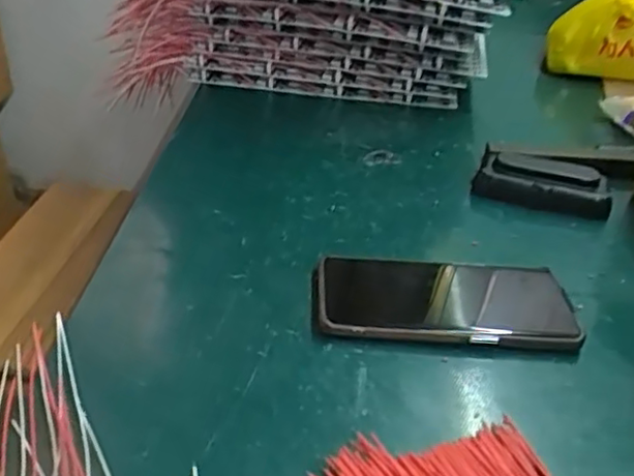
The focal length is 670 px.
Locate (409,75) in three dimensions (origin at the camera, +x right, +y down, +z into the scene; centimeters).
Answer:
(9.3, -16.5, 68.5)

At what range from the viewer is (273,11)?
0.673m

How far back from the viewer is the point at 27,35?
147.5cm

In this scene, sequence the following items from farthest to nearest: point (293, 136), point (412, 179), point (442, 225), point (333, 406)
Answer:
point (293, 136) > point (412, 179) > point (442, 225) > point (333, 406)

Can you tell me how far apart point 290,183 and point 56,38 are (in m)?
1.084

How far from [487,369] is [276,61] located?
0.433 meters

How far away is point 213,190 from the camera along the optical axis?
1.784 ft

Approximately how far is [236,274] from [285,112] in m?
0.284

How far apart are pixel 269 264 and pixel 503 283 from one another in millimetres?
158

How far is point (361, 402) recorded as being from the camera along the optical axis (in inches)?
14.71

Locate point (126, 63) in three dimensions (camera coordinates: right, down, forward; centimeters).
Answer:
(-23.0, -21.1, 80.6)

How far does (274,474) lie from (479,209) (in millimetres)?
303

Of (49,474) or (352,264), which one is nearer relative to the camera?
(49,474)

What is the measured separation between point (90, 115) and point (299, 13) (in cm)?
99.2

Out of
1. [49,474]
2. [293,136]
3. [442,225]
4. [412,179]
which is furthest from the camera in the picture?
[293,136]

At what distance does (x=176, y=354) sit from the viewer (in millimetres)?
397

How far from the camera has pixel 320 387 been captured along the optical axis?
14.93 inches

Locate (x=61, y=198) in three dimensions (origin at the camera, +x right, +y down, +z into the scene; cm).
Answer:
(-35.2, -5.5, 91.3)

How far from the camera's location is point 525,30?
0.800 metres

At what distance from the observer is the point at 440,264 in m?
0.463

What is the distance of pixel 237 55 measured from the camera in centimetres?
71.9

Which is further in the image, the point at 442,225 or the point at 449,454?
the point at 442,225

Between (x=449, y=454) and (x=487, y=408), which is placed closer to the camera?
(x=449, y=454)
